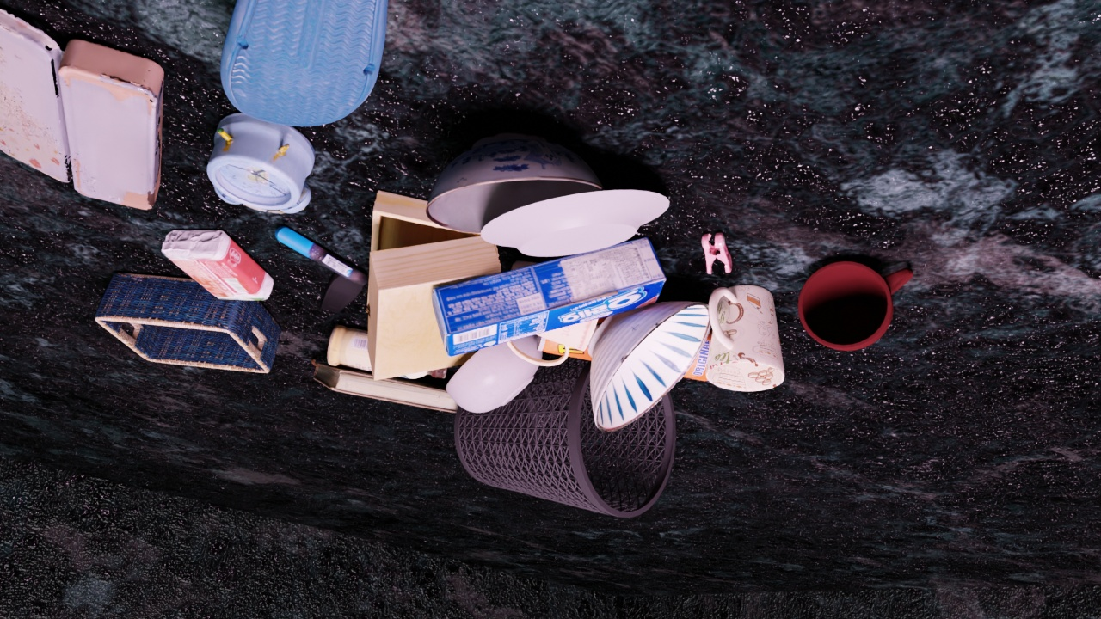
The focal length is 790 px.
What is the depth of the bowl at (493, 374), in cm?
98.8
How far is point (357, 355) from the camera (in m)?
1.065
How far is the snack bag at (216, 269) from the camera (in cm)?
93.3
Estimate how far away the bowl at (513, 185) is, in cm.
66.6
